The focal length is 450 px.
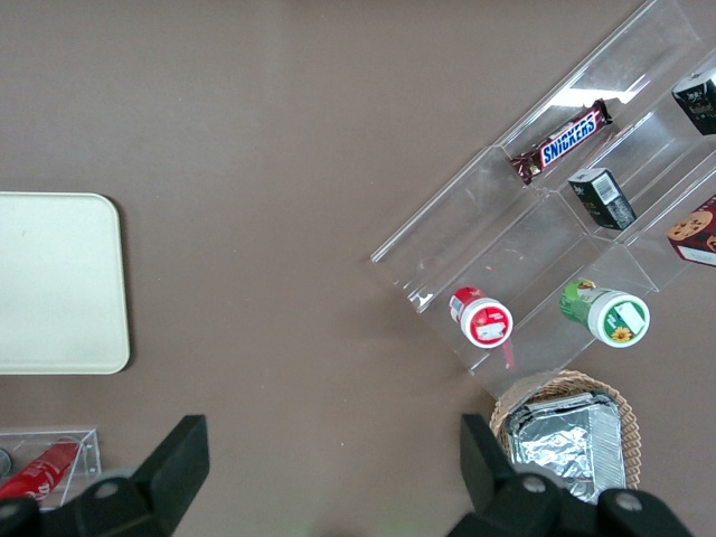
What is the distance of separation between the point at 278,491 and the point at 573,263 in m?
0.552

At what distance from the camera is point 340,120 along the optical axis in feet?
1.940

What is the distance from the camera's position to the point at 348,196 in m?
0.609

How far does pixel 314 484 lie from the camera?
67.9 centimetres

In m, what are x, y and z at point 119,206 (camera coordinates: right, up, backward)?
(-0.335, 0.080, -0.608)

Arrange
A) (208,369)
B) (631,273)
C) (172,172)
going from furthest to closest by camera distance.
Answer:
(208,369) > (172,172) > (631,273)

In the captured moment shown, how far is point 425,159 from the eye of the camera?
1.979 ft

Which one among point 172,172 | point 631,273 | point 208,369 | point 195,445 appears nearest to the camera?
point 195,445

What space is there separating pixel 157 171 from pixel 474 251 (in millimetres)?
446

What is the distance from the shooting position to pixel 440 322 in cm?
63.1

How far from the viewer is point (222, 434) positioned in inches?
26.16

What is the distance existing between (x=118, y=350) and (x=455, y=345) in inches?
19.02

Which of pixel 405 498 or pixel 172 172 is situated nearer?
pixel 172 172

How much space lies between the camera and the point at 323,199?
60.9 cm

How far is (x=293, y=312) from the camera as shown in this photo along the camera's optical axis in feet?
2.079

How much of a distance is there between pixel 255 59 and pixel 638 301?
0.522m

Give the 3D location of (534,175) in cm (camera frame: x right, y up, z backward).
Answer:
(21.0, 11.2, -55.3)

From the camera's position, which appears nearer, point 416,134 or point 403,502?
point 416,134

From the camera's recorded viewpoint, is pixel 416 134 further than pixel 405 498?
No

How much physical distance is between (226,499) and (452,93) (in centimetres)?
67.5

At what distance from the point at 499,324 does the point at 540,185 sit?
0.818 feet

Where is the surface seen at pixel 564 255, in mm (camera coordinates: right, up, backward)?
(280, 13, -625)

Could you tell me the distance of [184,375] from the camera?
650mm
